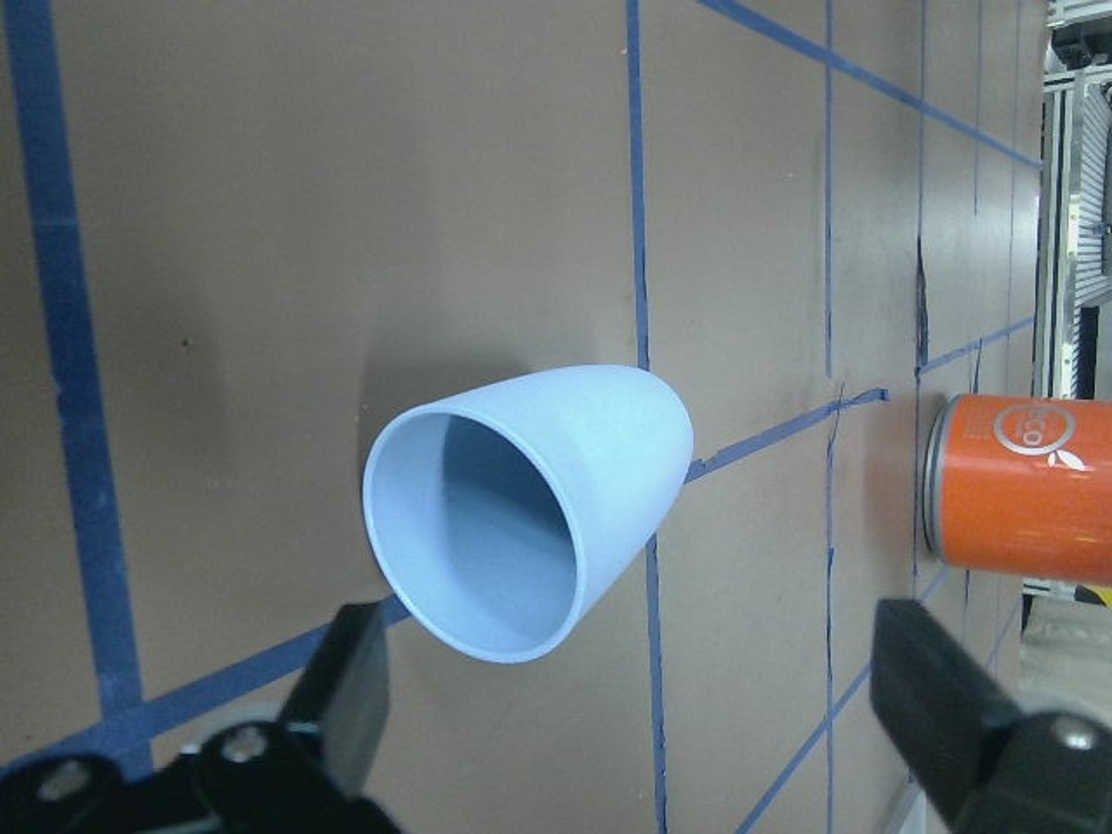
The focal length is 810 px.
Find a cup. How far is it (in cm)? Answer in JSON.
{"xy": [504, 534], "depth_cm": 28.0}
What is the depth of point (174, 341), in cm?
20.0
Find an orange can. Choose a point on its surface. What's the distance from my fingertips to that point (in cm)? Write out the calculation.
Where the fingertips would meet: at (628, 611), depth: about 15.9 cm
Orange can: at (1017, 476), depth: about 73.6 cm
Forward = object depth - fingertip depth = 73.6 - 15.9 = 57.7 cm
Right of the fingertips: about 39.4 cm
Down from the fingertips: about 1.8 cm
Distance = sqrt(forward^2 + right^2 + down^2) = sqrt(57.7^2 + 39.4^2 + 1.8^2) = 69.9 cm
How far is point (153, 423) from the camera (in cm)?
19.7
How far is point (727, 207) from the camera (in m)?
0.43
